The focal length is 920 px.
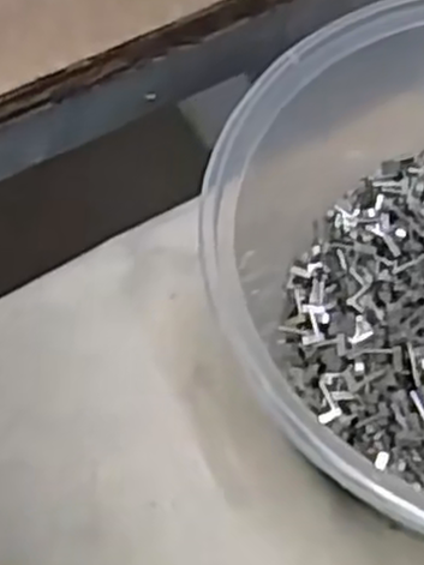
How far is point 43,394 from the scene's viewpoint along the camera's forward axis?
0.257m

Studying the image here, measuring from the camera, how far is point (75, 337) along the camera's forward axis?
269 mm

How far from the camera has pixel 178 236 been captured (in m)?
0.281

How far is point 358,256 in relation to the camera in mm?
241

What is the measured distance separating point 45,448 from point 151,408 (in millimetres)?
30

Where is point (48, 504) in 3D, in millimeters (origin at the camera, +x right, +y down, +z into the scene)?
(-42, 56, 238)

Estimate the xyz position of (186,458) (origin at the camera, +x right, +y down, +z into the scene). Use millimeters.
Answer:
(-7, 46, 244)

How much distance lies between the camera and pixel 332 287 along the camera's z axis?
0.795ft

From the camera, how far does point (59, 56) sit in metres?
0.277

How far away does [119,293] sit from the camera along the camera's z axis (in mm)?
276

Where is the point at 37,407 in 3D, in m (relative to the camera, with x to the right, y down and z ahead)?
(-0.047, 0.034, 0.254)

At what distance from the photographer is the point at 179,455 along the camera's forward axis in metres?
0.244

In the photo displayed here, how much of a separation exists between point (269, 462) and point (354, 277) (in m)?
0.053

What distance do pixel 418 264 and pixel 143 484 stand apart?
0.295ft

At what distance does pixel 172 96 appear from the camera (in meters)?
0.346

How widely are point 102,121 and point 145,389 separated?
0.123 metres
